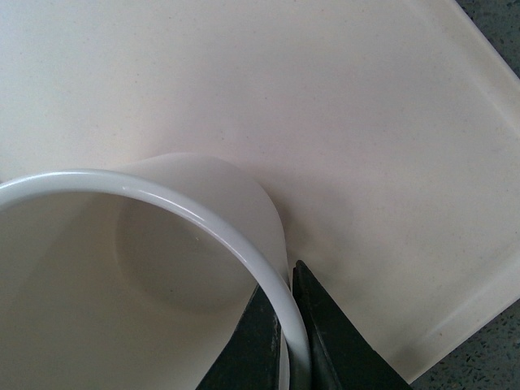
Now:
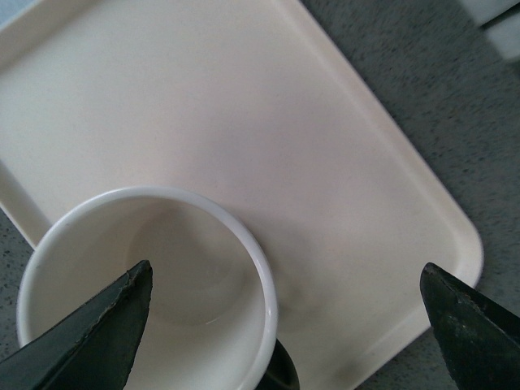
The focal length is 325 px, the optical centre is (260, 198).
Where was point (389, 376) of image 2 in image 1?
[459, 357]
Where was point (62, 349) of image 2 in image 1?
on the gripper
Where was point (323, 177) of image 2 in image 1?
[366, 112]
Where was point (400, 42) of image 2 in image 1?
out of view
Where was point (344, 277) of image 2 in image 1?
[398, 242]
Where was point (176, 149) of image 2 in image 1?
[165, 93]
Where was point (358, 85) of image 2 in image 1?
out of view
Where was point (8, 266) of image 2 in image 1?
out of view
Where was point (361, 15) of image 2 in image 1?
out of view
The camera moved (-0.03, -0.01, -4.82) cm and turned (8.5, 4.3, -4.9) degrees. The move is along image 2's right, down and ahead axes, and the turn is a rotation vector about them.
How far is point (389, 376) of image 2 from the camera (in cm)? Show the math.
Same point in image 1: (459, 357)
Lens distortion: small
Without the rotation = (459, 357) rotated by (-8.5, -4.3, 4.9) degrees = (426, 430)
Parallax in y = 430 - 376 = 54 px
Pixels from centre = 430 - 198 = 232 px
Depth = (focal length * move down - pixels from centre * move ahead) / parallax = (325 * (-0.01) - 232 * (-4.82)) / 54 = (-3.25 - (-1118.24)) / 54 = 1114.99 / 54 = 20.6 cm
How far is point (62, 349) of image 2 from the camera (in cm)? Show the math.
Same point in image 1: it moves with the camera, so can't triangulate
Estimated depth: about 6.3 cm
